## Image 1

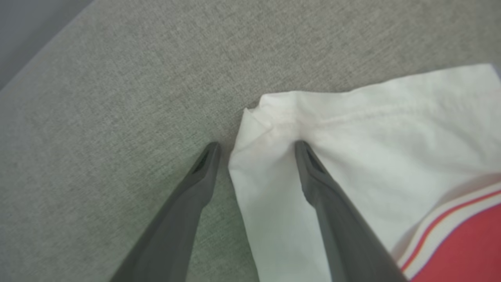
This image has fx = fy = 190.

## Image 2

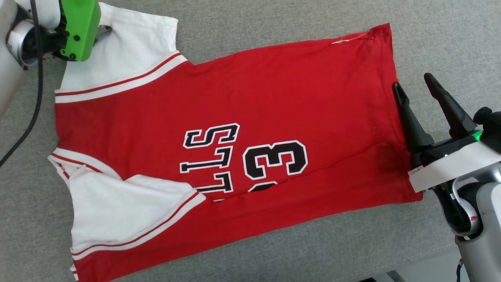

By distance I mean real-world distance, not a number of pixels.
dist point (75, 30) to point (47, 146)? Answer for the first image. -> Approx. 56 millimeters
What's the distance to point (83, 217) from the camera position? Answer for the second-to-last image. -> Approx. 89 millimeters
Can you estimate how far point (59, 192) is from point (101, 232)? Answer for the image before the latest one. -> Approx. 27 millimeters
